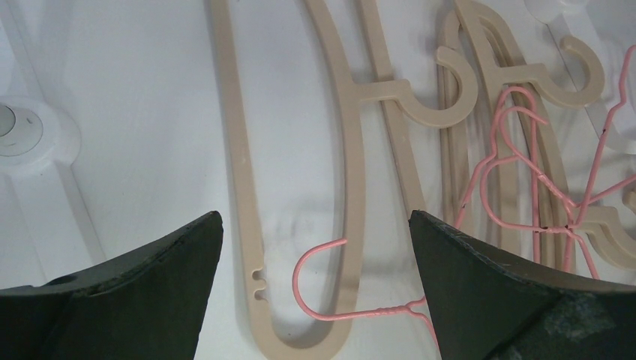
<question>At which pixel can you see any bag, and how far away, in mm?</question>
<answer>I can't tell, because I don't see any bag.</answer>
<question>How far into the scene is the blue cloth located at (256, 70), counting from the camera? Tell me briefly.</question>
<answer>I don't see any blue cloth in this image.</answer>
